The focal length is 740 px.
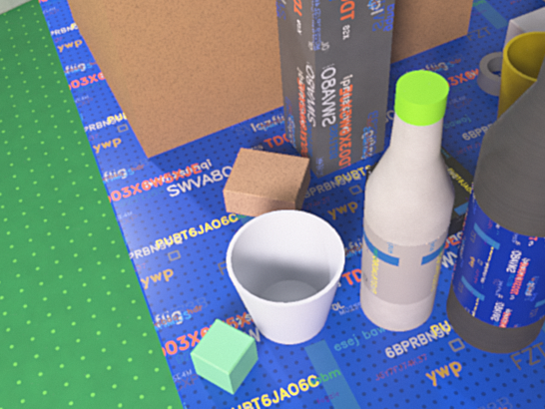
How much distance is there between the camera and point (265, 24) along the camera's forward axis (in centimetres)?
68.3

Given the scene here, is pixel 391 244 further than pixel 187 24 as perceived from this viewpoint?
No

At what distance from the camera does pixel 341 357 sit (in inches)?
22.81

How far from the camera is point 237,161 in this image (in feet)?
2.228

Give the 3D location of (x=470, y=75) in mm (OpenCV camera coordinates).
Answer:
(209, -136, 779)

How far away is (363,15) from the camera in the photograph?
582 millimetres

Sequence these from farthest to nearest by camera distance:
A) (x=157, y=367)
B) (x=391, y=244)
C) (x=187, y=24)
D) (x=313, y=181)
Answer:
(x=157, y=367), (x=313, y=181), (x=187, y=24), (x=391, y=244)

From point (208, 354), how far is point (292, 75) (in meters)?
0.256

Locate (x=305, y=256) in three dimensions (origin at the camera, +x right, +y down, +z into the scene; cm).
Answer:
(2.7, 4.3, 60.1)

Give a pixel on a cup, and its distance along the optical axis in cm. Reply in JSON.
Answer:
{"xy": [286, 272], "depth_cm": 61.8}

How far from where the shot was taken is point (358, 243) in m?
0.649

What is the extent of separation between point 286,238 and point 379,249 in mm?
98

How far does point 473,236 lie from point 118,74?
366 millimetres

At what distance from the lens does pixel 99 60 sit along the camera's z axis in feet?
2.610

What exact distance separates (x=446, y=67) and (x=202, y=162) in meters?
0.283

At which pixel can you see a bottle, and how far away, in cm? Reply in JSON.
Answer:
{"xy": [407, 209], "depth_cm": 48.0}

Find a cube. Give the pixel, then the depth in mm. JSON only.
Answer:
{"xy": [225, 356], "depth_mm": 547}

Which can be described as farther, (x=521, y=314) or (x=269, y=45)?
(x=269, y=45)

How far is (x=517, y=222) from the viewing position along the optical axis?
1.489ft

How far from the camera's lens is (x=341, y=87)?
62.7cm
